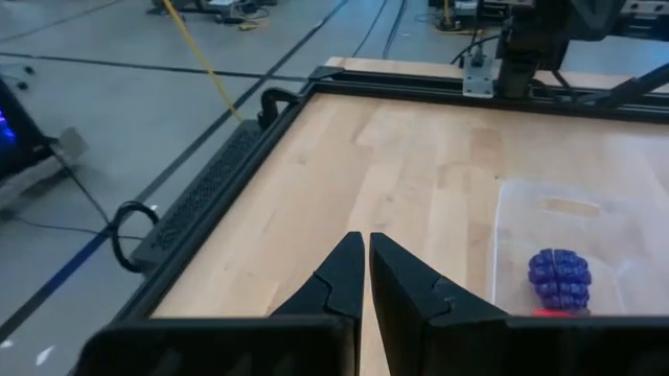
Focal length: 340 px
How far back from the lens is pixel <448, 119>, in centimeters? 58.0 centimeters
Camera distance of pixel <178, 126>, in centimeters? 230.3 centimeters
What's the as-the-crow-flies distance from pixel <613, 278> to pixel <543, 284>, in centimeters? 10.0 centimeters
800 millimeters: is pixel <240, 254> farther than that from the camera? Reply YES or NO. NO
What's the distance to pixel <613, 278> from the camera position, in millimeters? 342 millimeters
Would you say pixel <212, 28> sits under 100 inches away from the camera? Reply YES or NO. NO
